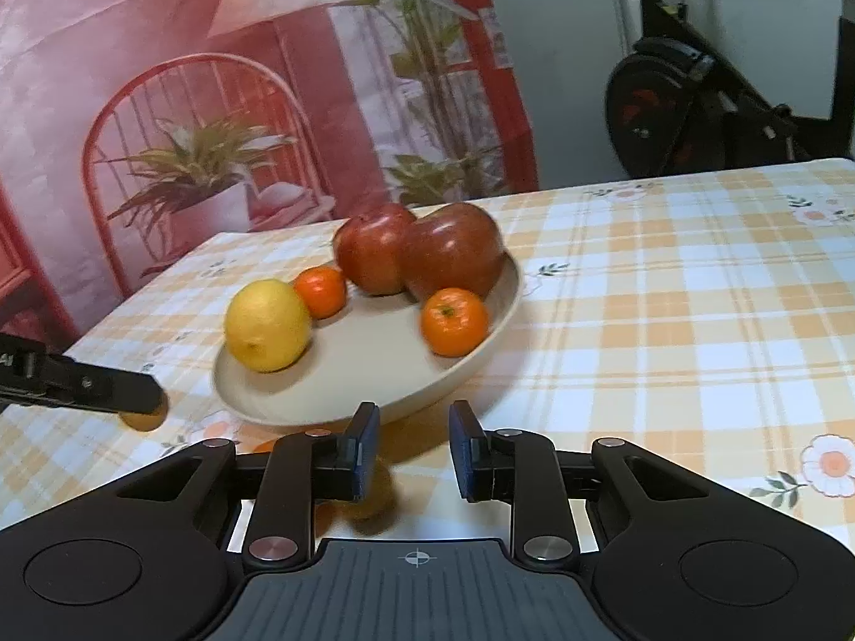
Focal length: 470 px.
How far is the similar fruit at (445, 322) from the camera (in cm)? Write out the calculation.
Actual span ≈ 3.5 cm
Opposite edges: (420, 322), (489, 322)
Span in the image = 489 − 420 = 69 px
Distance from the camera = focal length × actual span / span in the image = 470 × 3.5 / 69 = 23.8 cm
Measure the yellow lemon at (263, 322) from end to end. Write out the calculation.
Actual span ≈ 5.5 cm
Opposite edges: (239, 290), (293, 362)
Span in the image = √((293 − 239)² + (362 − 290)²) = 90 px
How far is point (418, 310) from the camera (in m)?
0.297
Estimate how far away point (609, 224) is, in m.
0.330
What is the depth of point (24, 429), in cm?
33.2
